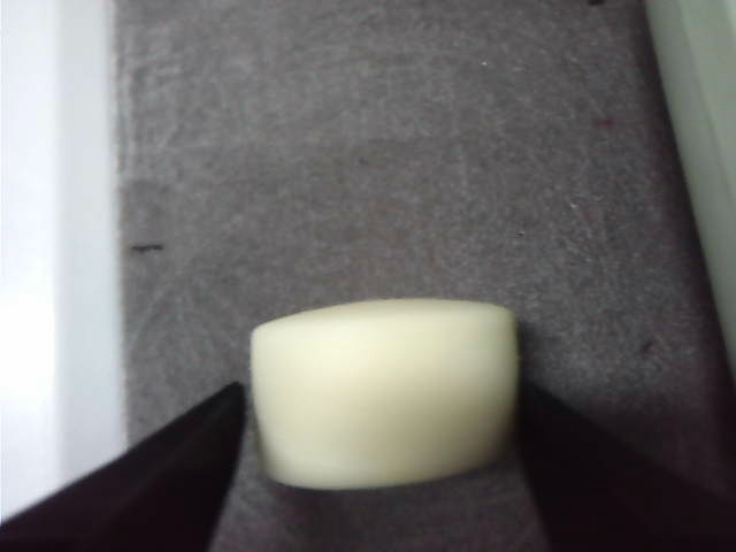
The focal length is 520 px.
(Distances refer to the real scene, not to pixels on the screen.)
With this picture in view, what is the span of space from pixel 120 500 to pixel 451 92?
5.31 inches

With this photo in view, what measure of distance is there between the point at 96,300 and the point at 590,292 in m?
0.14

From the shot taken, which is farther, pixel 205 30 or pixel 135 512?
pixel 205 30

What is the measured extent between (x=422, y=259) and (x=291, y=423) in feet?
0.21

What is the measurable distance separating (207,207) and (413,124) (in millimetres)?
65

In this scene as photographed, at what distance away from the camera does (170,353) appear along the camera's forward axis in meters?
0.14

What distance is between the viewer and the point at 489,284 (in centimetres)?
14.6

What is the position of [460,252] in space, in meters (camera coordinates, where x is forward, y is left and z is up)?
(0.148, -0.024, 0.006)

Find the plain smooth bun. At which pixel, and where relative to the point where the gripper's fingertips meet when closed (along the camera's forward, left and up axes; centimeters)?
(385, 392), offset (-2.4, -0.1, 0.7)

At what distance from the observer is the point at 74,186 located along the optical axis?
0.495 feet

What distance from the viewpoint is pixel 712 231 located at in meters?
0.12

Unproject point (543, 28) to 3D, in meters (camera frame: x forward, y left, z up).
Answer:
(0.163, -0.052, 0.077)

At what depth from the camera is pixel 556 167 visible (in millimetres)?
153

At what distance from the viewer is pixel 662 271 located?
0.15 meters

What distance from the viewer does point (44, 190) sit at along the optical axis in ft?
0.49

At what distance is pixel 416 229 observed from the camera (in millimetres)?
149

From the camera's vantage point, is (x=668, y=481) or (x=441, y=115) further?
(x=441, y=115)
